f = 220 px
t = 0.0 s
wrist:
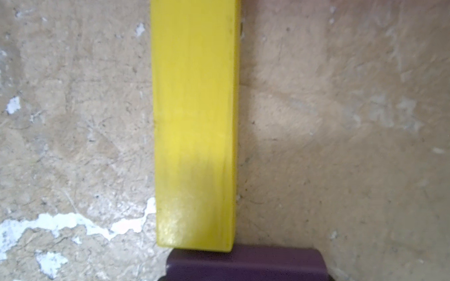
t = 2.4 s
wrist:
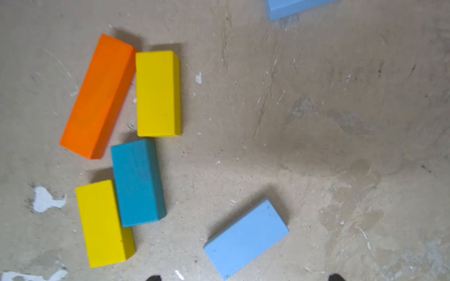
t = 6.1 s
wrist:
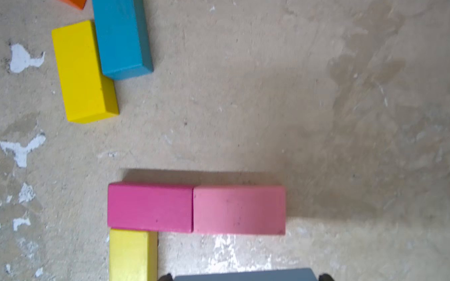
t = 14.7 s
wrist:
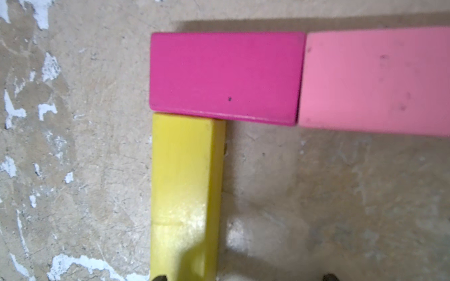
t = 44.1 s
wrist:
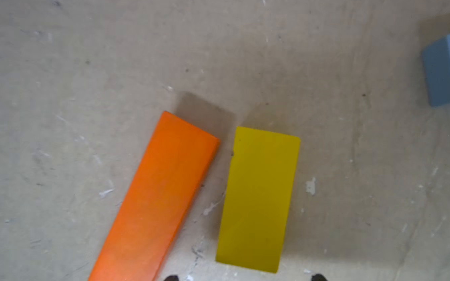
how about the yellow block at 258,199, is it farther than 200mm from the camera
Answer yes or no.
No.
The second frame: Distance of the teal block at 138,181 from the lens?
About 176mm.
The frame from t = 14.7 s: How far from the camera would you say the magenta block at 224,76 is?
About 84mm.
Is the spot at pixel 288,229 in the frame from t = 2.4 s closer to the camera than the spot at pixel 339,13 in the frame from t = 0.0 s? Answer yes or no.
No.
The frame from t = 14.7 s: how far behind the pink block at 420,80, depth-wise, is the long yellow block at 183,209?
About 33mm.
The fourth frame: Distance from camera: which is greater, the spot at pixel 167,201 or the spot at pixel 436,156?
The spot at pixel 167,201.
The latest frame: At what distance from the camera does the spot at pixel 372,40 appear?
About 114mm.
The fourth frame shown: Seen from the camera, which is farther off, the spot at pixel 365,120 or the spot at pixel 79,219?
The spot at pixel 79,219.
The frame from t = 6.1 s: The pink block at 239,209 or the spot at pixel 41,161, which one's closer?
The pink block at 239,209.
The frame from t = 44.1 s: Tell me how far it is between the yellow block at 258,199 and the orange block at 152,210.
About 50mm.
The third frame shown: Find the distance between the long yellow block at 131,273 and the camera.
About 154mm.
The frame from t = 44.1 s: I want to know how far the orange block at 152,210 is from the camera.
About 107mm.
